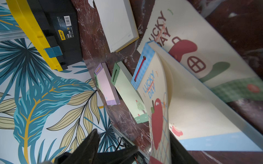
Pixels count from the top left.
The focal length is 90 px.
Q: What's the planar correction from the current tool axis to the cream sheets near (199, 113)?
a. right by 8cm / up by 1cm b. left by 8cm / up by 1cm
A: a. right by 8cm / up by 1cm
